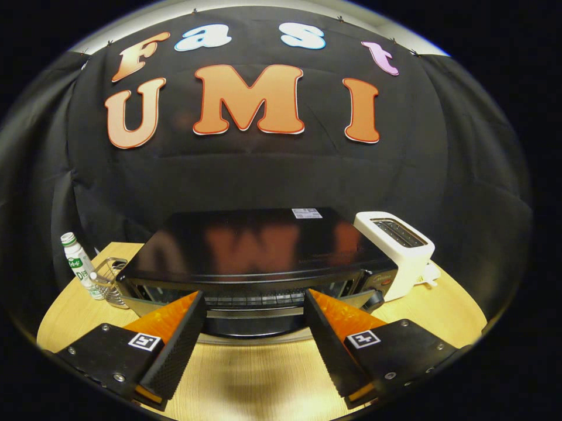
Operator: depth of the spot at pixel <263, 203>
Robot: 624 mm.
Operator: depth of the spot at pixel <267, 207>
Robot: 632 mm.
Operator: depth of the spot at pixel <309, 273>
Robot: 172 mm.
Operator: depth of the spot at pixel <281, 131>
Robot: 541 mm.
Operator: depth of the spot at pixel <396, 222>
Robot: 398 mm.
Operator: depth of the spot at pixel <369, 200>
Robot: 690 mm.
